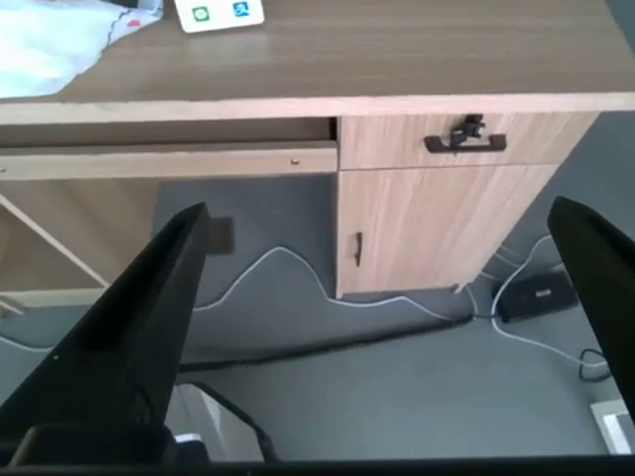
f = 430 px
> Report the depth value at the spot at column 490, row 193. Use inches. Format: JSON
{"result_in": 26.4}
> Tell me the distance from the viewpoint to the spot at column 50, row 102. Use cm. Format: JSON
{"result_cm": 47.2}
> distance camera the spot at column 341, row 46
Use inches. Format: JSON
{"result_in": 19.9}
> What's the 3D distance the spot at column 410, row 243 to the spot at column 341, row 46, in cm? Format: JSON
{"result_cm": 42.3}
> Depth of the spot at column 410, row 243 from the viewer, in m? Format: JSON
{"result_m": 0.821}
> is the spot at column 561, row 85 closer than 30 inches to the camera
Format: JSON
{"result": true}
